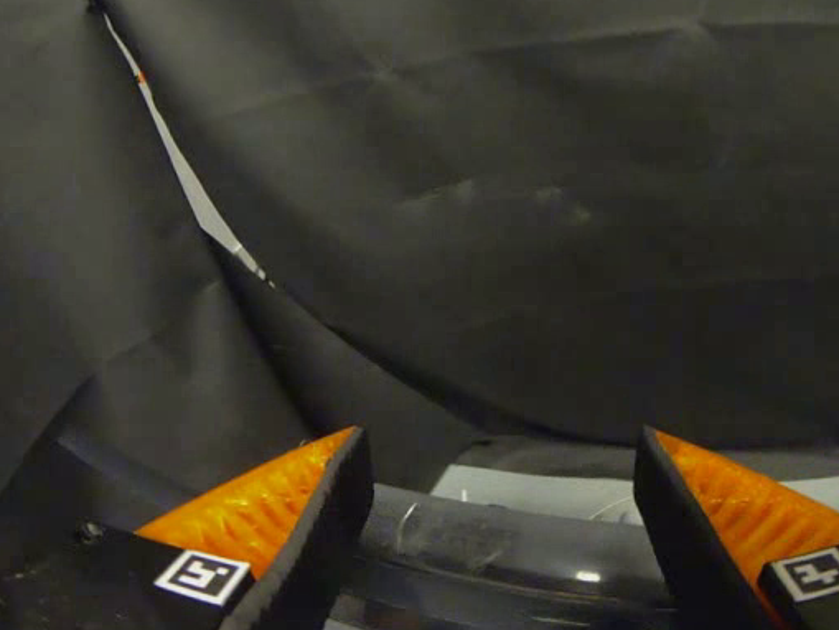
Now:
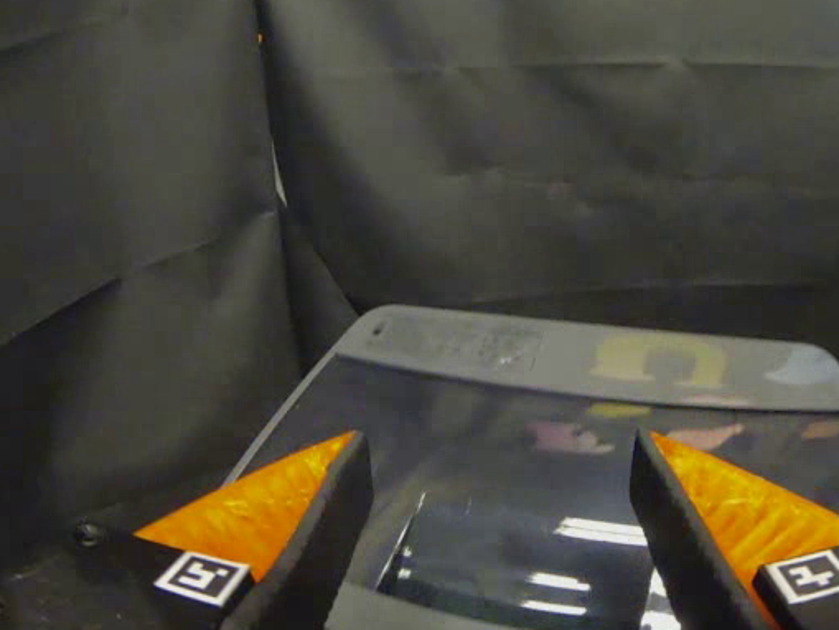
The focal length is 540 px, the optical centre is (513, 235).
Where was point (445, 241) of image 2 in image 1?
[426, 267]
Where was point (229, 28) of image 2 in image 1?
[97, 82]
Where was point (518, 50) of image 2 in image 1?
[469, 33]
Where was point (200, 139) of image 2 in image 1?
[110, 223]
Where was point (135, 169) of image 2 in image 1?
[56, 280]
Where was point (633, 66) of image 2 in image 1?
[633, 39]
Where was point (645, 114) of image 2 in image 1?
[654, 100]
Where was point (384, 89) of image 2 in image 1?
[306, 111]
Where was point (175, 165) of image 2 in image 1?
[95, 261]
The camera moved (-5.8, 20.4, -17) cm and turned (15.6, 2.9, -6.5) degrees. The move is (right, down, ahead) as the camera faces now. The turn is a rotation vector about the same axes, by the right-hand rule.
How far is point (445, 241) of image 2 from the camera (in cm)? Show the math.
Same point in image 1: (426, 267)
Lens distortion: small
Without the rotation = (426, 267) rotated by (-15.6, -2.9, 6.5) degrees = (380, 409)
Parallax in y = 409 - 241 = 168 px
Pixels from centre = 409 - 235 = 174 px
Depth = (focal length · move down - pixels from centre · move ahead) / parallax = (540 · 20.4 - 174 · (-17)) / 168 = (11016 - (-2958)) / 168 = 13974 / 168 = 83.2 cm
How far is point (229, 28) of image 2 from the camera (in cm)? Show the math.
Same point in image 1: (97, 82)
Lens distortion: too large to triangulate
Estimated depth ≈ 61.2 cm
